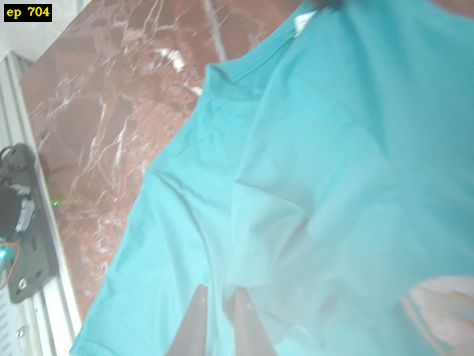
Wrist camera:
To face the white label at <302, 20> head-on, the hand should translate 0.080 m to the right and 0.127 m up.
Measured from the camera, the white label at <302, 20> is 0.185 m away.
